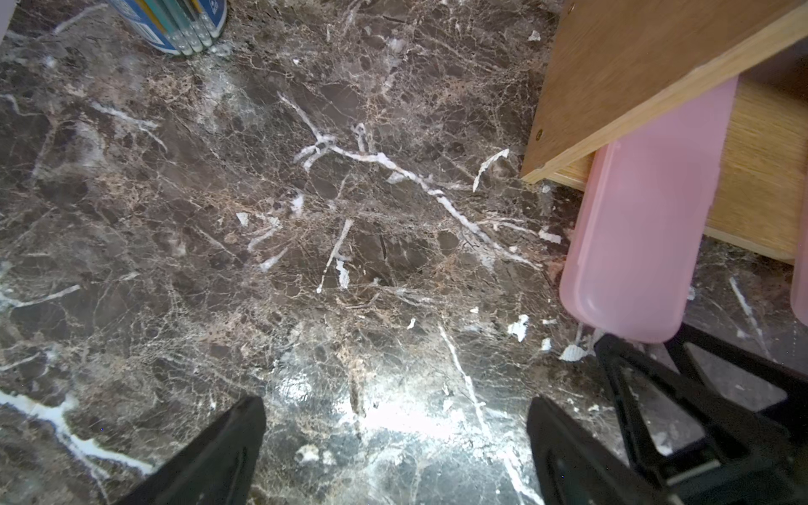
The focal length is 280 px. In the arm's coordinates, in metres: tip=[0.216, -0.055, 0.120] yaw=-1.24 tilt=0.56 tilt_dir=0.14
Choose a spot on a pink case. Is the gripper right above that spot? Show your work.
Pink case: at (627, 276)
Where the gripper would land: (377, 339)
Gap right in the picture ≈ 0.154 m
Gap up in the picture ≈ 0.041 m
Picture right, in the arm's axes = (cos(yaw), sin(yaw)) = (cos(-1.24), sin(-1.24)) = (0.325, -0.946)
Picture up, in the arm's axes = (-sin(yaw), cos(yaw)) = (0.946, 0.325)
Move = gap right * picture right + gap up * picture up = 0.154 * (0.325, -0.946) + 0.041 * (0.946, 0.325) = (0.089, -0.132) m
New position = tip + move = (0.216, -0.055) + (0.089, -0.132) = (0.305, -0.187) m
Length of the move = sqrt(0.089^2 + (-0.132)^2) = 0.159 m
Lined up (within 0.02 m)? 0.159 >= 0.02, so no
